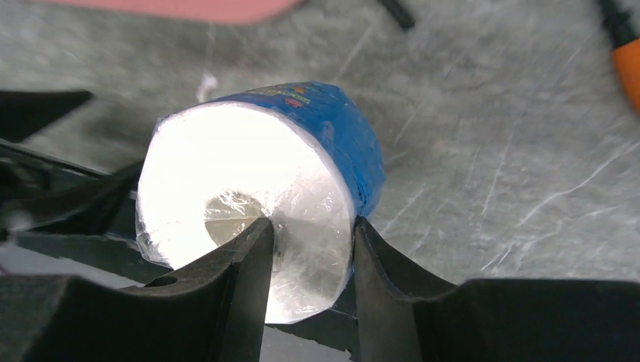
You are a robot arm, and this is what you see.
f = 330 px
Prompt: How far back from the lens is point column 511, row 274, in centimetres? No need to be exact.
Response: It's 32 cm away.

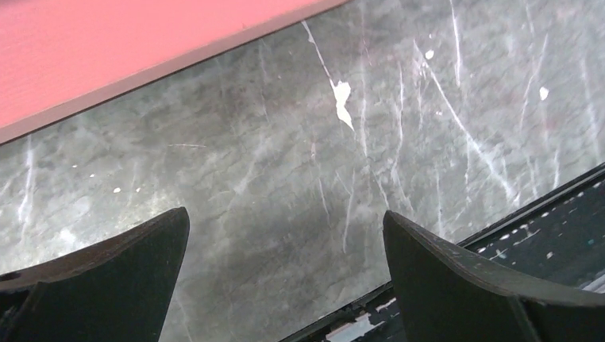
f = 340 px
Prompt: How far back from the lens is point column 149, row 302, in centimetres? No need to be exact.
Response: It's 11 cm away.

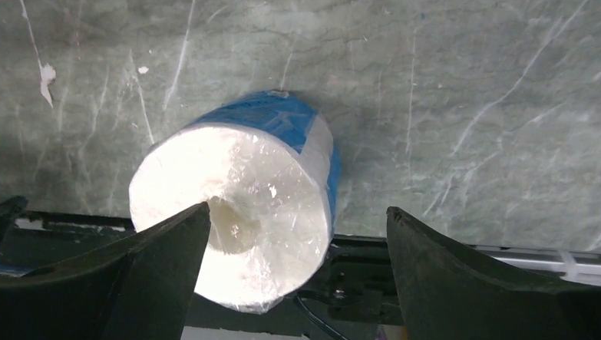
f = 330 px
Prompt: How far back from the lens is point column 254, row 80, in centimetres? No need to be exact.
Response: It's 25 cm away.

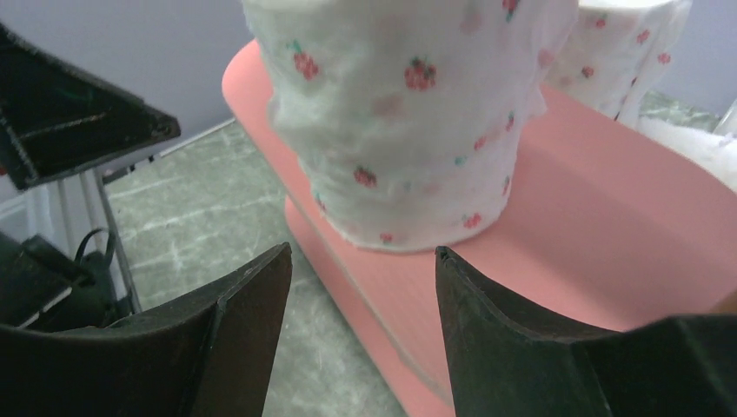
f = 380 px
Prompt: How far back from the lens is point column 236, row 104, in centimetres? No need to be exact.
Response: It's 27 cm away.

